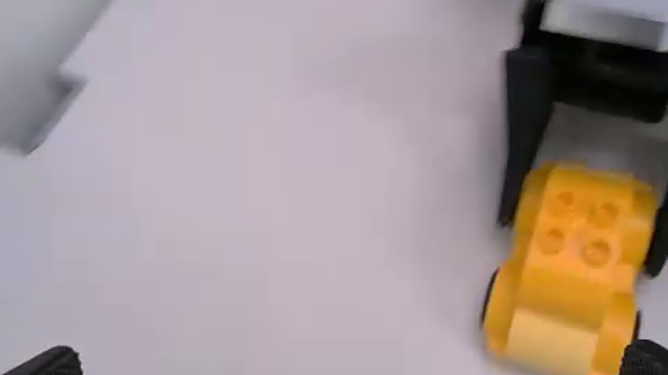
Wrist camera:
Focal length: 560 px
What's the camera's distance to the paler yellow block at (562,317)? 22.0 centimetres.
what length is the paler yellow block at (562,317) 8.7 centimetres.
